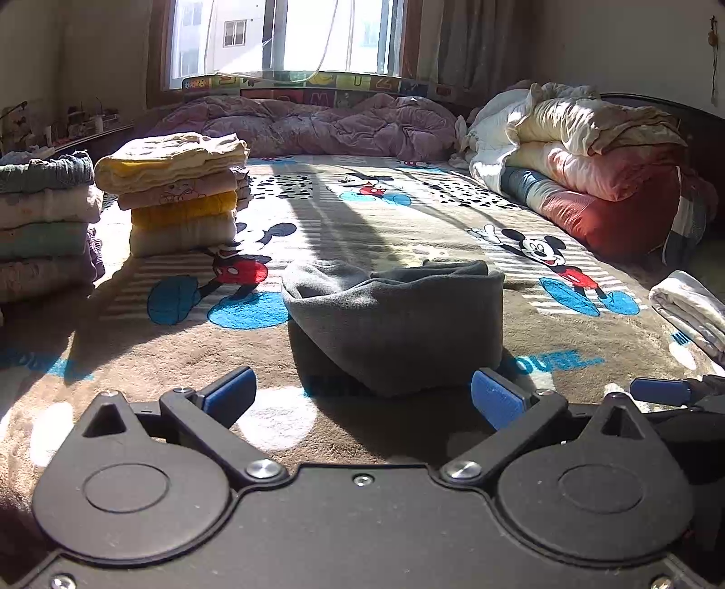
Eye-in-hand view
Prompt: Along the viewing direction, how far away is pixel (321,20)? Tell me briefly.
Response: The scene depth at pixel (321,20) is 4.3 feet.

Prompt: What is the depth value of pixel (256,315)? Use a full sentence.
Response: From where the picture was taken, pixel (256,315) is about 1.2 feet away.

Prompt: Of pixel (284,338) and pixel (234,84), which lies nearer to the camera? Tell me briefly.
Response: Depth-wise, of pixel (284,338) and pixel (234,84), the nearer is pixel (284,338).

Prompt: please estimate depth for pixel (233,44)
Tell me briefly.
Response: The depth of pixel (233,44) is 4.4 feet.

